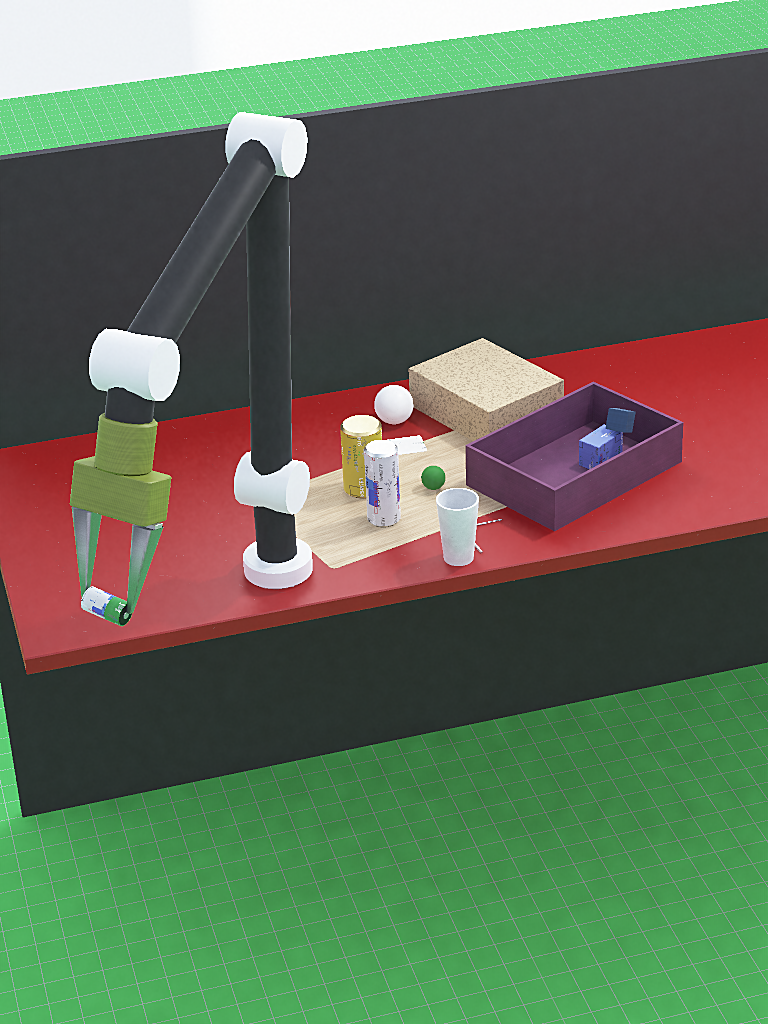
Depth estimate for the spot at [282, 530], please. No need to be exact.
321 centimetres
Quick one: depth of the ball at pixel [393, 404]? No need to be exact.
362 centimetres
Say how far the can at pixel [382, 483] is from the block at pixel [620, 420]. No need to be exact.
43 centimetres
